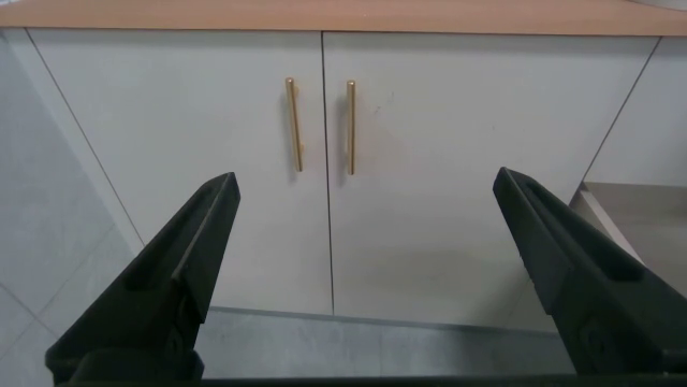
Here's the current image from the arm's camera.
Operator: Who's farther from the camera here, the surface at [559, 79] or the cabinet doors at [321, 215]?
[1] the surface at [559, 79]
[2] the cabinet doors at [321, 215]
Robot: 2
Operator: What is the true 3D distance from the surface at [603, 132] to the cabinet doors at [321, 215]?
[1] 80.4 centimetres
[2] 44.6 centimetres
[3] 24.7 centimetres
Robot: 2
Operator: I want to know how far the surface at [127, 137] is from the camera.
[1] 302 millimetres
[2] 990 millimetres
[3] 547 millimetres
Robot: 3
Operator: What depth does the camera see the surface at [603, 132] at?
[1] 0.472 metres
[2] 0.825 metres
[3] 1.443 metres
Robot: 1
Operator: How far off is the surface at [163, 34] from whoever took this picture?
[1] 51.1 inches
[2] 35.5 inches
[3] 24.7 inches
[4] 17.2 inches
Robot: 4
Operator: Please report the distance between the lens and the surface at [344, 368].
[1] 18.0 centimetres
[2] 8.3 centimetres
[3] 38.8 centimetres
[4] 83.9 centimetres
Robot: 4
